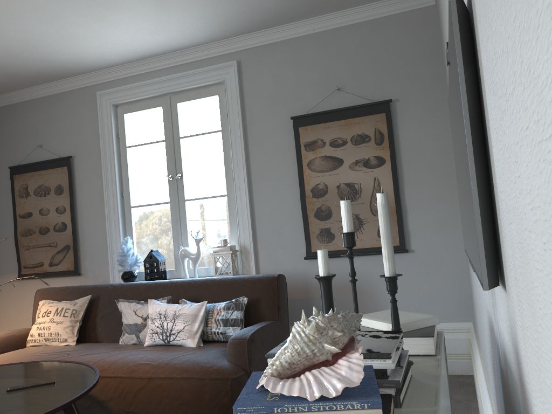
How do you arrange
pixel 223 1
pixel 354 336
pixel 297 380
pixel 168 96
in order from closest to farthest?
pixel 297 380
pixel 354 336
pixel 223 1
pixel 168 96

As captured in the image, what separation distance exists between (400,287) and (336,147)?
115 centimetres

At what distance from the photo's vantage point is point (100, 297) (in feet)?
12.1

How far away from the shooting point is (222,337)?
3077 millimetres

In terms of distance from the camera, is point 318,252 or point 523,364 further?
point 318,252

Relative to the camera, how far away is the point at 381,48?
11.8 feet

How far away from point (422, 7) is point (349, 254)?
295 centimetres

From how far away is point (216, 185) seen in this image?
4.10 metres

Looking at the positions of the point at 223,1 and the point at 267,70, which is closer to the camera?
the point at 223,1

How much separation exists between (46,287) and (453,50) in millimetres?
4597

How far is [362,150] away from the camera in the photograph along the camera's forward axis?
142 inches

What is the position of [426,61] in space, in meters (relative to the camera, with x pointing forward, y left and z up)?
(3.50, -1.10, 1.04)

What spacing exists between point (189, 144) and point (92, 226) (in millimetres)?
1240

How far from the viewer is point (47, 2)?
3.12m

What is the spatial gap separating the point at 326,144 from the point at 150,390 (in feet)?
6.94

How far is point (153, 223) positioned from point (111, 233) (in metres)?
0.42

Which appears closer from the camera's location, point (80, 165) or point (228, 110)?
point (228, 110)

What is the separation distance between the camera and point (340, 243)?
3.65 meters

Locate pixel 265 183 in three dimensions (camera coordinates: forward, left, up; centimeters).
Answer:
(390, 9, 17)

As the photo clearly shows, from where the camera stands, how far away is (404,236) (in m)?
3.52

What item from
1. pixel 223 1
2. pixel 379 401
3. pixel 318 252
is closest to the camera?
pixel 379 401

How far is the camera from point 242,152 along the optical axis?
12.9 feet

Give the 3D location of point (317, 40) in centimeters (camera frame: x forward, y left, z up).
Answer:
(378, -33, 129)
